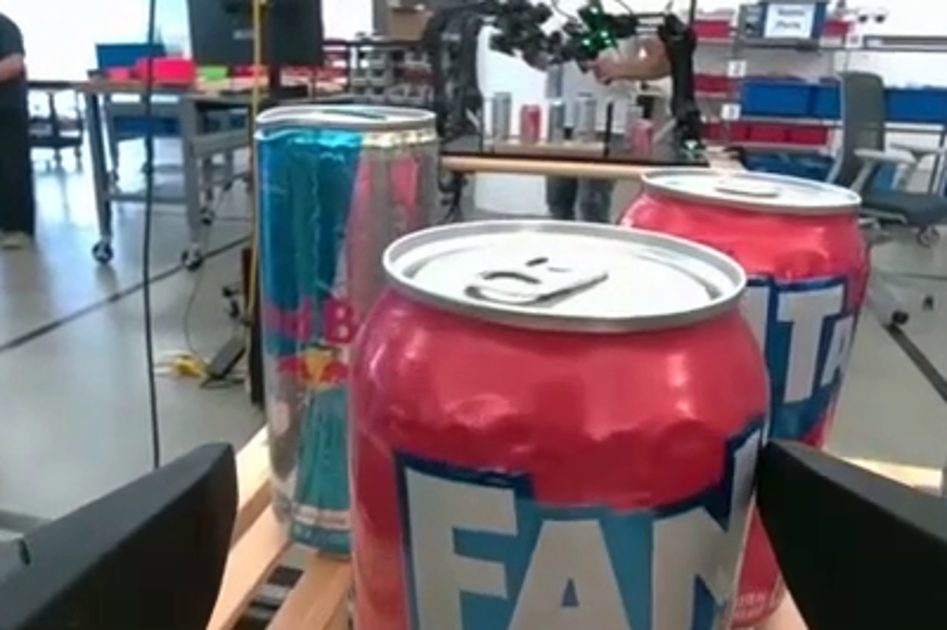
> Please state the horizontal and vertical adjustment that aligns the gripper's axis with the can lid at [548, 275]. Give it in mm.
6 mm to the right; 25 mm up
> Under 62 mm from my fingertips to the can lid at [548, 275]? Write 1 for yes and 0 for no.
1
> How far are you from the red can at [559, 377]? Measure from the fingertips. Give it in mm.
roughly 19 mm
